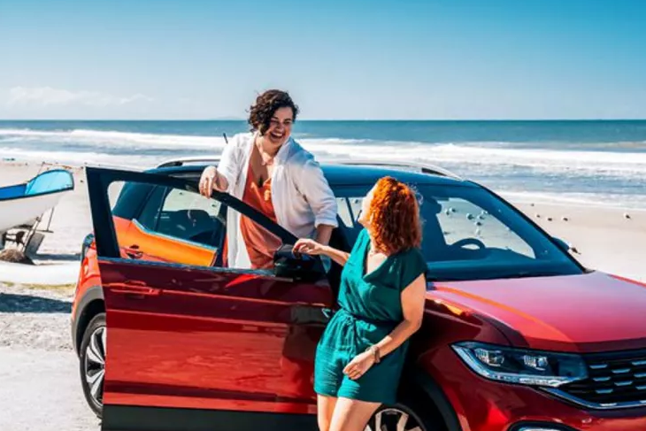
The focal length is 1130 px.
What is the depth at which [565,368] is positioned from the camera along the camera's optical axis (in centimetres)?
477

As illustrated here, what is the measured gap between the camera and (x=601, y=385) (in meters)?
4.78

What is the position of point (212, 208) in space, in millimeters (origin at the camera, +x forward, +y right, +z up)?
(6183, -599, 38)

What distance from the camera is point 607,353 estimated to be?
4819 millimetres

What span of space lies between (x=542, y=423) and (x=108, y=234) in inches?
98.7

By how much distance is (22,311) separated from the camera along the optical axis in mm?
11560

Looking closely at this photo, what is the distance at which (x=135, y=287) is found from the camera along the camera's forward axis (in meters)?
5.63

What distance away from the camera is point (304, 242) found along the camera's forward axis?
17.4ft

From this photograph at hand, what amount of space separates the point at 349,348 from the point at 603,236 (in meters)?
16.0

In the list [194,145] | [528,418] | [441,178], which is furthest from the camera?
[194,145]

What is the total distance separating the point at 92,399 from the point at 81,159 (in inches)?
1758

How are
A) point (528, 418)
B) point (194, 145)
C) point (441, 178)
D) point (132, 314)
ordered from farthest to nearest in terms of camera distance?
point (194, 145) > point (441, 178) > point (132, 314) > point (528, 418)

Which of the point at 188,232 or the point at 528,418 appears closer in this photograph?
the point at 528,418

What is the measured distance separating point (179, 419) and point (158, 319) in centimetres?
50

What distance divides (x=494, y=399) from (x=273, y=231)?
151 cm

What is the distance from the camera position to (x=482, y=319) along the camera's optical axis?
16.2 ft

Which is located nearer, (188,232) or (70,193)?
(188,232)

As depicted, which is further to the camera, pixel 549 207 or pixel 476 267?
pixel 549 207

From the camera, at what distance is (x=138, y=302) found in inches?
221

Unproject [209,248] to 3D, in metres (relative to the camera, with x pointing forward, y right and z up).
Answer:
(6.07, -0.61, -0.18)

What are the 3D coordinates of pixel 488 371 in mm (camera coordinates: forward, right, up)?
(4796, 708, -669)

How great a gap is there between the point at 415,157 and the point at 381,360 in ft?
180

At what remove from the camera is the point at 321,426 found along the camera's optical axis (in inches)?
198
